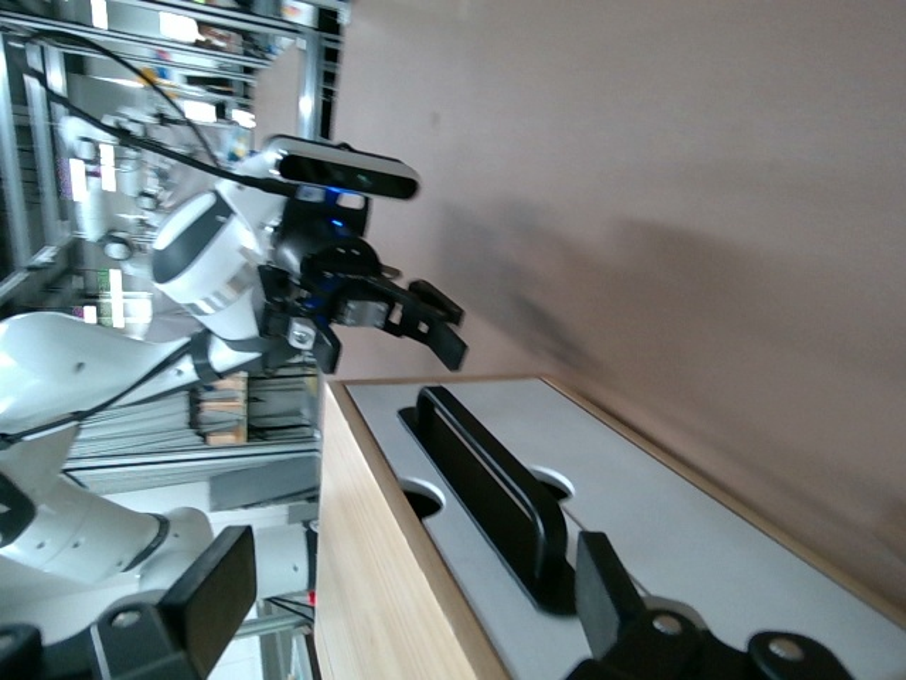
Compute the lateral displacement of the handle located at (x=514, y=510) from the center of the fingertips. In meters, please.
Answer: right by 0.039 m
How far must the end effector move forward until its tips are level with the handle located at (x=514, y=510)? In meters, please.
Answer: 0.089 m
